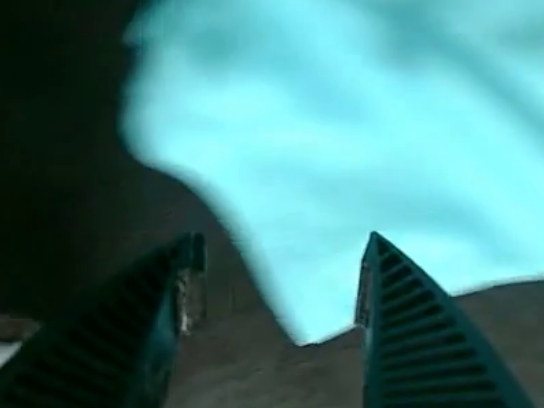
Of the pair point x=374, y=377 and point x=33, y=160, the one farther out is point x=33, y=160.
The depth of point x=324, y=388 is 24.9 cm.
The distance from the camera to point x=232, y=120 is 17.1 cm.
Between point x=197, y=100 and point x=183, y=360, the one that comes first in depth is point x=197, y=100.
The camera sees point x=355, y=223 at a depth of 19.2 cm.
